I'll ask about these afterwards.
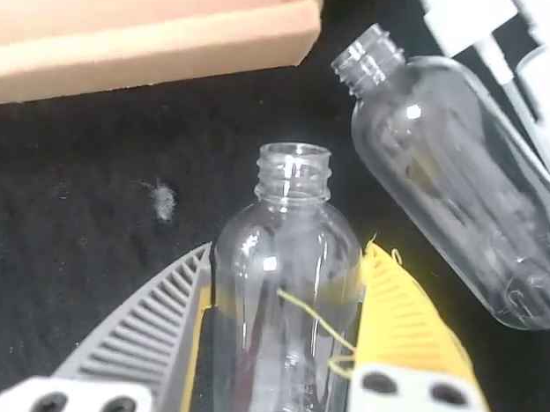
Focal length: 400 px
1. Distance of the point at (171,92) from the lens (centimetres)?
15.0 cm
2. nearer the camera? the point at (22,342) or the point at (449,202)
The point at (449,202)
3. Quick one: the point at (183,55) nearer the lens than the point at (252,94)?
Yes
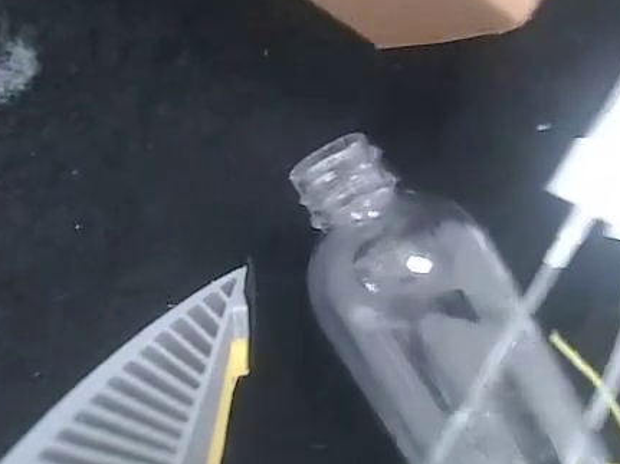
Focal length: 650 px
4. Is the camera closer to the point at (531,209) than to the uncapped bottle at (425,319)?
No
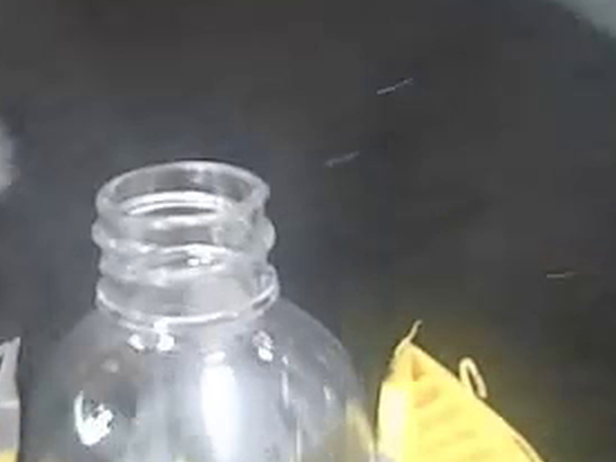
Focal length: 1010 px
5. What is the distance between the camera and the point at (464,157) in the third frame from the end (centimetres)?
12.4 cm
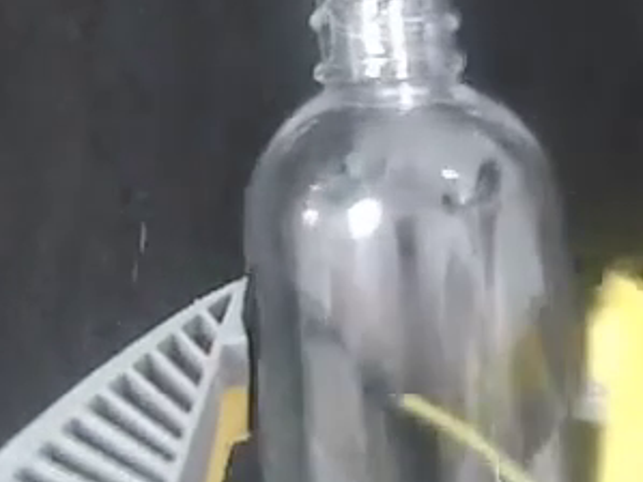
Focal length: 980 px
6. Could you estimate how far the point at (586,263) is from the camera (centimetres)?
15.1 cm
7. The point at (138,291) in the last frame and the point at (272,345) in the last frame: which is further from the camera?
The point at (138,291) in the last frame
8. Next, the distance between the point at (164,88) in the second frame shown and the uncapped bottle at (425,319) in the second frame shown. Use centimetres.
7.5 cm
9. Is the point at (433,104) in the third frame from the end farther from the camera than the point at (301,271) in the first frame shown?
Yes
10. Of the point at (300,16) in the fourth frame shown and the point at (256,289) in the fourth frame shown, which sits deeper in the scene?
The point at (300,16) in the fourth frame shown
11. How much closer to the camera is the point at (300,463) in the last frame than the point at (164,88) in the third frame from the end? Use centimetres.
2.2 cm
